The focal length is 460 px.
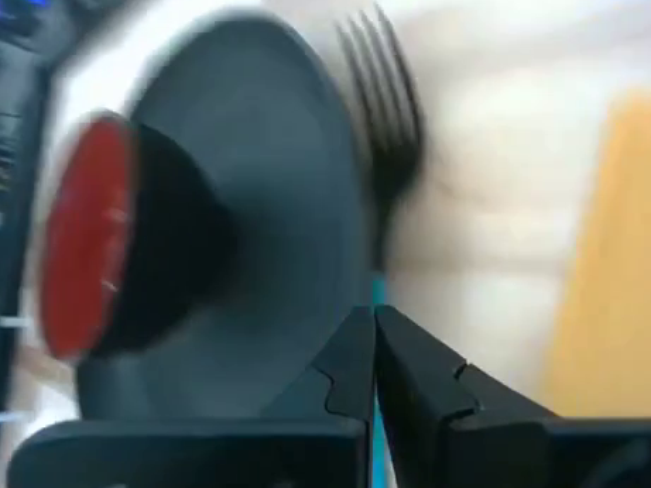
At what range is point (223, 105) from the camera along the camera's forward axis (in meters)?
0.252

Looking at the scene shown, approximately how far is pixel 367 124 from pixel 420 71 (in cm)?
2.9

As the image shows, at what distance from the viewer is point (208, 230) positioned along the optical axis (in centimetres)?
20.7

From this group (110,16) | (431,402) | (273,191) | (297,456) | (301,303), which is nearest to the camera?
(297,456)

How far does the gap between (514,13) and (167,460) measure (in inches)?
6.54

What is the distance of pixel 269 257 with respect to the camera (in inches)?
8.25

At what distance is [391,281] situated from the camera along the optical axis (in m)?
0.170

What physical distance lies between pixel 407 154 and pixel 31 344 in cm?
48.4

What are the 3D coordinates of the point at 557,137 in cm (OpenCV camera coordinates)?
(6.9, -3.2, 13.5)

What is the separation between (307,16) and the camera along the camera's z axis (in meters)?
0.229

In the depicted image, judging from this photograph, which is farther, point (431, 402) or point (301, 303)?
point (301, 303)

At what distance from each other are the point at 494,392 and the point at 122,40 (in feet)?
1.508

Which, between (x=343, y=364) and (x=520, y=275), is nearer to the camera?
(x=343, y=364)

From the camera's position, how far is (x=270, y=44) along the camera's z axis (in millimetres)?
221

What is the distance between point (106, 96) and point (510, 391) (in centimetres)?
45.8

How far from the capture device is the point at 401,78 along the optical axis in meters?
0.180

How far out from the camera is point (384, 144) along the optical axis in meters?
0.178

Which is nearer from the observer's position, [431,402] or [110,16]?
[431,402]

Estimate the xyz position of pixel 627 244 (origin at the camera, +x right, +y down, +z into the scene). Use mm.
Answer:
(76, 0, 114)

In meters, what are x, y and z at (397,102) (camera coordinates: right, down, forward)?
(0.028, -0.055, 0.179)

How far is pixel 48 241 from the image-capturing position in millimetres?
245

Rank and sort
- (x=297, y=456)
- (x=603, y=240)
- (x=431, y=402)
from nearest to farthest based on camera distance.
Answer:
(x=297, y=456)
(x=431, y=402)
(x=603, y=240)

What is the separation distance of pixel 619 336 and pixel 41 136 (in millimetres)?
648
